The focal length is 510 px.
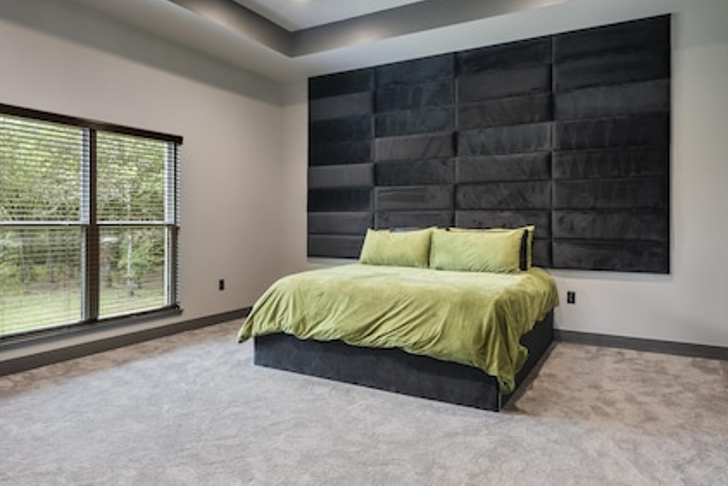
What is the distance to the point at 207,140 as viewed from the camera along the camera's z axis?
4.95m

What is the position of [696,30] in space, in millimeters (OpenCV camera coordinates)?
(2574, -1658, 3905)

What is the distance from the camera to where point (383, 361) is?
321 centimetres

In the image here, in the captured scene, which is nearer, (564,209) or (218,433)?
(218,433)

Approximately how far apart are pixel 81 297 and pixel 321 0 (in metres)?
3.09

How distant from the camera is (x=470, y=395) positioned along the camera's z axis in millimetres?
2928

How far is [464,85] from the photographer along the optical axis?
4.79m

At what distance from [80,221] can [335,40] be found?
107 inches

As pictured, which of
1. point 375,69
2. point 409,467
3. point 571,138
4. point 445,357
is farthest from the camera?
point 375,69

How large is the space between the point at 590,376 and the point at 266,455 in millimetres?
2283

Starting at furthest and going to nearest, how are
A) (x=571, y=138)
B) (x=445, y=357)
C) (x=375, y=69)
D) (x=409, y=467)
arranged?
(x=375, y=69), (x=571, y=138), (x=445, y=357), (x=409, y=467)

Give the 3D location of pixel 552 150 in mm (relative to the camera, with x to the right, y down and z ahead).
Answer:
(1653, -816, 4438)

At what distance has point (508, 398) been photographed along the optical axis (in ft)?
9.98

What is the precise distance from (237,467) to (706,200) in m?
3.86

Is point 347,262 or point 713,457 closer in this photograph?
point 713,457

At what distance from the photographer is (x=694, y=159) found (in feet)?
13.1

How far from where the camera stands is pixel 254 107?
5.51m

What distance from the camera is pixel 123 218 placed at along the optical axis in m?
4.22

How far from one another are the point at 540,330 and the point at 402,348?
4.37 feet

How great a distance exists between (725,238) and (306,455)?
354cm

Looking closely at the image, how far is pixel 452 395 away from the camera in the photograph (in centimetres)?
298

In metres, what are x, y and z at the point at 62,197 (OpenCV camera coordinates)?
(-2.27, -0.35, 3.78)

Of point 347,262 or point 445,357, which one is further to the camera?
point 347,262
